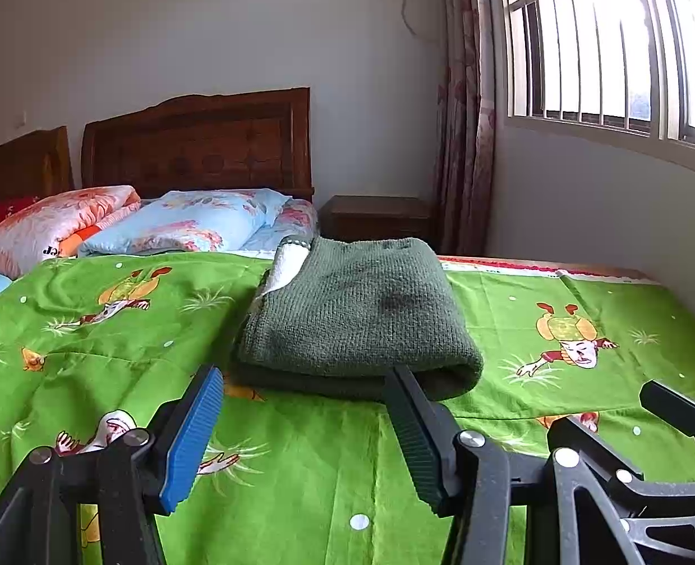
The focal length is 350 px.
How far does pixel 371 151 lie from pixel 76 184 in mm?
2037

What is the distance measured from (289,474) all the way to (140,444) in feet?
0.56

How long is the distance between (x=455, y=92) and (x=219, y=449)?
1.59 meters

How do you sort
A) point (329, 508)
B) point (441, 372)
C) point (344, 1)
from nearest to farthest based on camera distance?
point (329, 508) → point (441, 372) → point (344, 1)

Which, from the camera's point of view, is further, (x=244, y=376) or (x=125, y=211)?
(x=125, y=211)

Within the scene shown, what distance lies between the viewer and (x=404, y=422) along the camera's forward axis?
9.7 cm

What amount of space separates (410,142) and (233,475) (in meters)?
1.84

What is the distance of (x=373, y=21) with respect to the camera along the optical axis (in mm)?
1479

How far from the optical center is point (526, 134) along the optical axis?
108.3cm

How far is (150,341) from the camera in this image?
1.020ft

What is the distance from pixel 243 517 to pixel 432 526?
122mm

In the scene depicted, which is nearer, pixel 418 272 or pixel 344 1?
pixel 418 272

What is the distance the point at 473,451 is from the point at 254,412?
0.745ft

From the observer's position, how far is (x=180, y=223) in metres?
0.98

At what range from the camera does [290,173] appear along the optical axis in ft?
5.70

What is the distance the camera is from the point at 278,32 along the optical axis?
1.51 meters

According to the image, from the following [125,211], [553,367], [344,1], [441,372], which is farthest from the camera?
[344,1]

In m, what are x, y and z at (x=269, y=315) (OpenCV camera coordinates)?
(-0.061, 0.026, 0.267)

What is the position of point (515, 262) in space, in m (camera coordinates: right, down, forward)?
(0.299, -0.034, 0.560)

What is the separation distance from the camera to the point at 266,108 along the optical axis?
1.63 meters

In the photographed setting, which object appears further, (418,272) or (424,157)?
(424,157)

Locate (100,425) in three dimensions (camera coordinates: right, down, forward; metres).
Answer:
(-0.181, 0.109, 0.193)

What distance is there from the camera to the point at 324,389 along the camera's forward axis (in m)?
0.27
